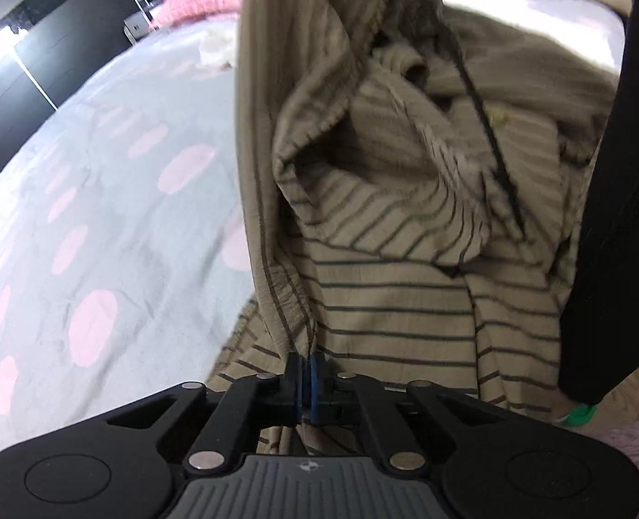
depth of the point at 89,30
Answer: The camera is 1.513 m from the point at 89,30.
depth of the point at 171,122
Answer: The camera is 0.451 m from the point at 171,122.
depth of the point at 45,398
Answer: The camera is 0.230 m from the point at 45,398.
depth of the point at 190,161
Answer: The camera is 0.358 m from the point at 190,161.
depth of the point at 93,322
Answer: The camera is 0.264 m from the point at 93,322.
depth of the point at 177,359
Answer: The camera is 0.214 m from the point at 177,359.
